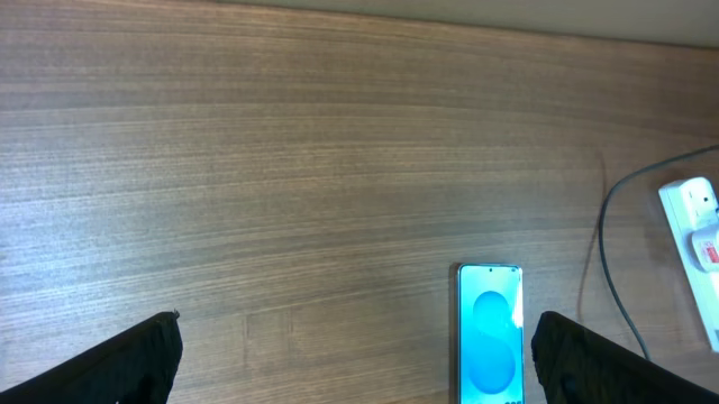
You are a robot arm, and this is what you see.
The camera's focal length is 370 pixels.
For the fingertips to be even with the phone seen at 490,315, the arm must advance 19.8 cm.
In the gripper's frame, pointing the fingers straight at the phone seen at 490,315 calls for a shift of 12.7 cm to the right and 18.2 cm down.
